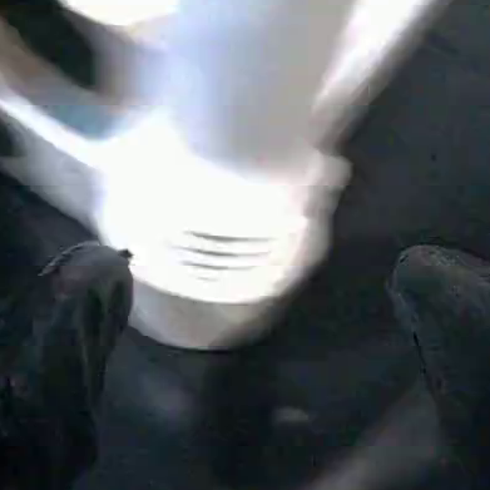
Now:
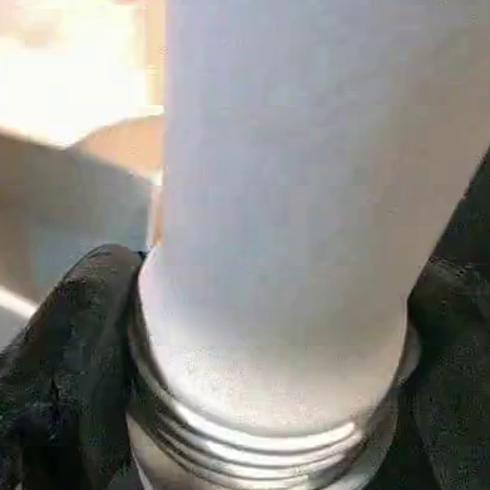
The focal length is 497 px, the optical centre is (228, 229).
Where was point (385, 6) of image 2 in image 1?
out of view
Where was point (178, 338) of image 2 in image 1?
[189, 104]
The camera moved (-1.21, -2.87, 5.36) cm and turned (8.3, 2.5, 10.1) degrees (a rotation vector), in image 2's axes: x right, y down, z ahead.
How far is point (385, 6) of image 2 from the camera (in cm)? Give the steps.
Same point in image 1: out of view, so can't triangulate
Estimated depth ≈ 4.3 cm
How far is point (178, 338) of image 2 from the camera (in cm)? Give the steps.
Same point in image 1: (189, 104)
Lens distortion: small
With the camera's turn undone = (189, 104) rotated by (-8.3, -2.5, -10.1) degrees = (154, 188)
Shift in y = 188 - 338 = -150 px
Pixels from centre = 188 - 229 = -41 px
Depth = (focal length · move down - pixels from centre · move ahead) / shift = (497 · (-2.87) - (-41) · 5.36) / (-150) = (-1426.39 - (-219.76)) / (-150) = -1206.63 / (-150) = 8.0 cm
